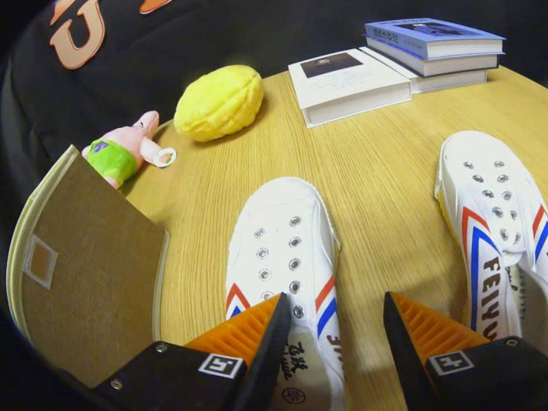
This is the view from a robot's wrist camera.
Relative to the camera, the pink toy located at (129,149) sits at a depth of 16.7in.
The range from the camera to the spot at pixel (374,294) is 6.4in.
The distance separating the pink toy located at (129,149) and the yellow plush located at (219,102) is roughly 8.9in.
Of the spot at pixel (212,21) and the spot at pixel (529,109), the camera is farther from the spot at pixel (212,21).
